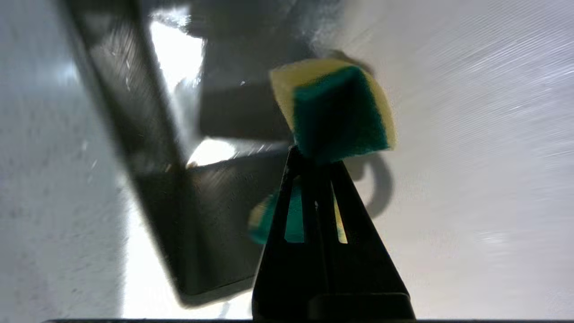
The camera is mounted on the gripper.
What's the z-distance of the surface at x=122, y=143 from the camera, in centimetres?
17.7 cm
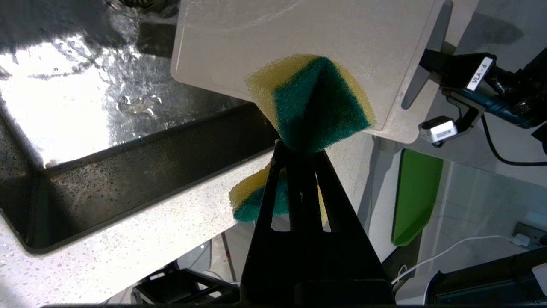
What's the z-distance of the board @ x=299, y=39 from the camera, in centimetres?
35.0 cm
